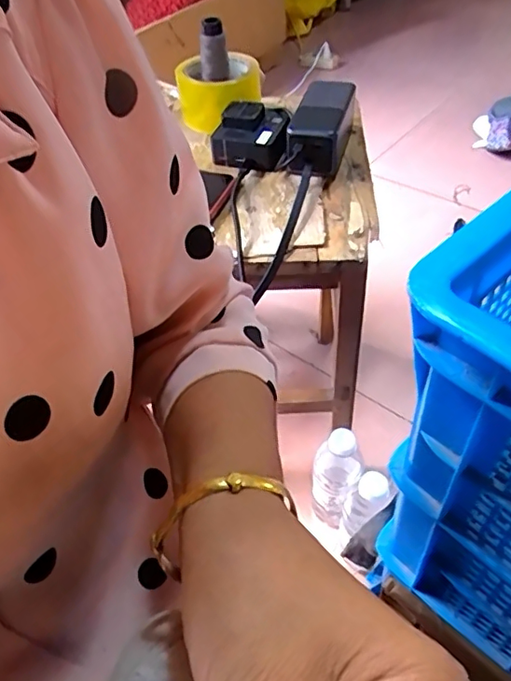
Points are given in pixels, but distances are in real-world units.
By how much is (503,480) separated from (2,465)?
300 mm

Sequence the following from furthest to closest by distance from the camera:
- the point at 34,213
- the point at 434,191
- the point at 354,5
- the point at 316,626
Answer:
the point at 354,5 > the point at 434,191 > the point at 34,213 > the point at 316,626

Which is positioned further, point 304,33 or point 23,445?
point 304,33

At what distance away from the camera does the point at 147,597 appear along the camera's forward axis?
0.983 ft

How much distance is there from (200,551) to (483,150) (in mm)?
1427

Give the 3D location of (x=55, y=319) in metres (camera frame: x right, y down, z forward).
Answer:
(-0.074, -0.008, 0.199)

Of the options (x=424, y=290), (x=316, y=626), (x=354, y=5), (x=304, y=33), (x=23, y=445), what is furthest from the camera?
(x=354, y=5)

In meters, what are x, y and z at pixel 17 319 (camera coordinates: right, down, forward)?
(-0.085, -0.007, 0.191)

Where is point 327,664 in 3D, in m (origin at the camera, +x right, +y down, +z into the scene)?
(0.018, 0.082, 0.135)

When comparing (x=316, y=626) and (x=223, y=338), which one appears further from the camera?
(x=223, y=338)

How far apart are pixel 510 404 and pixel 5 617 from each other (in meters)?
0.276

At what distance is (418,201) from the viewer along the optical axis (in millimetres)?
1281

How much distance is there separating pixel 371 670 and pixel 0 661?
0.193 meters

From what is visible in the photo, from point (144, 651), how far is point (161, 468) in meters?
0.146

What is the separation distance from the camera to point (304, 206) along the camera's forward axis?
526 mm

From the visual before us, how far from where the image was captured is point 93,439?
231 mm

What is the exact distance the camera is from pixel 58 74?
19.1cm

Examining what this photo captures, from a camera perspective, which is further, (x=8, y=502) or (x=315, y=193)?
(x=315, y=193)

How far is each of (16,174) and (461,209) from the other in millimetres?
1207

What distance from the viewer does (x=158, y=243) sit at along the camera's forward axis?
0.255 m

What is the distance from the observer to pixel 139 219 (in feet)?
0.776

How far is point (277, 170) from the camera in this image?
57.5 centimetres

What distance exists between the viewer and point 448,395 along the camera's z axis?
0.348 m
